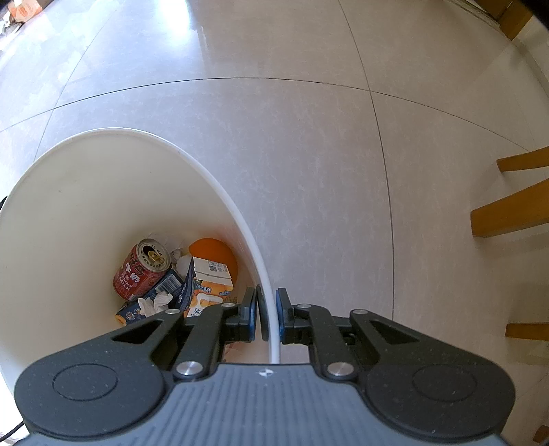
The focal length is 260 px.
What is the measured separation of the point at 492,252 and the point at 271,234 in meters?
0.450

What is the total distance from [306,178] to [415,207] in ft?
0.614

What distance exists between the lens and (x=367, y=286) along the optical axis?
34.8 centimetres

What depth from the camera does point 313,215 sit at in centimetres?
35.9

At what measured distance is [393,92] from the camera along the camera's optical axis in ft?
1.363

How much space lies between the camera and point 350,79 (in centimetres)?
40.5

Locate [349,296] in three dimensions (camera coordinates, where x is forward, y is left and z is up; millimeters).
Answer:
(344, -99, -73)

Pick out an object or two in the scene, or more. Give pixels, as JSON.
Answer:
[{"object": "small juice carton", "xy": [209, 284]}, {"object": "red drink can", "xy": [142, 269]}, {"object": "white trash bin", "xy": [233, 211]}]

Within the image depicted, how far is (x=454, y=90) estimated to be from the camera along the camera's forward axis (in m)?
0.441

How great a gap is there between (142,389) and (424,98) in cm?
62.0

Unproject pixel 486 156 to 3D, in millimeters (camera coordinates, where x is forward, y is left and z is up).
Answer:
(417, -477, 203)

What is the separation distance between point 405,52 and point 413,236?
484mm

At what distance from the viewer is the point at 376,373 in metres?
0.055

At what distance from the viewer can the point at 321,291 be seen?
342 millimetres

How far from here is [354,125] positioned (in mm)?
391
